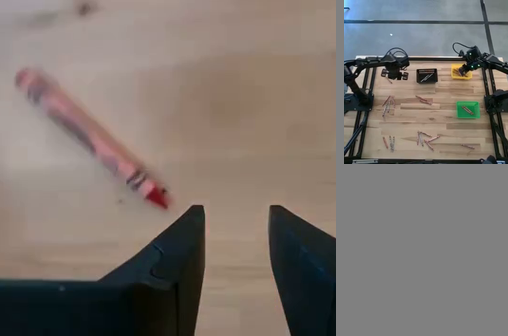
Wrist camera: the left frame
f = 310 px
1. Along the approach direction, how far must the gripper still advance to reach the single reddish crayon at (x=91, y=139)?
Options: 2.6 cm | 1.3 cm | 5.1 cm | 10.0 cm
5.1 cm
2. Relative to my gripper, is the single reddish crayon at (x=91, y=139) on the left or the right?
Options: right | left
left
